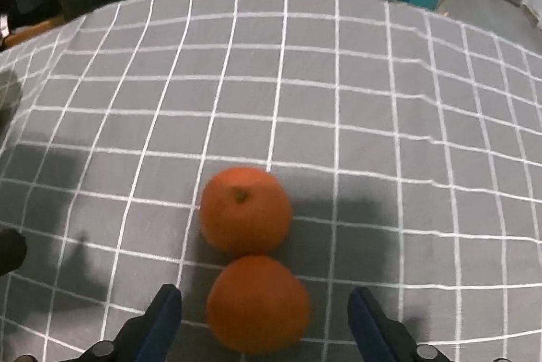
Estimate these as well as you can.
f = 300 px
**Question:** Give your best guess for how wide the orange at 257,307 is.
**Answer:** 1.6 in

**Question:** Which is nearer to us in this shot, the orange at 257,307 or the grey checked cloth at 451,171?
**Answer:** The orange

